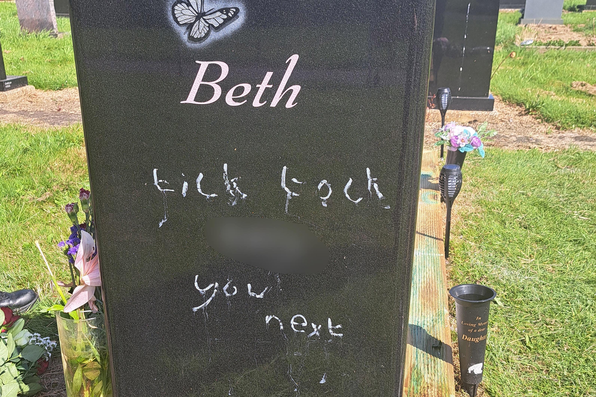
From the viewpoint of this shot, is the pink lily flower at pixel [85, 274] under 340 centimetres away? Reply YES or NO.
YES
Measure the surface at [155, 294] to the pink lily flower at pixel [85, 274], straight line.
20 centimetres
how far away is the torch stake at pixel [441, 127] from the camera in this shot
392 centimetres
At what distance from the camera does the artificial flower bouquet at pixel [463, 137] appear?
308 centimetres
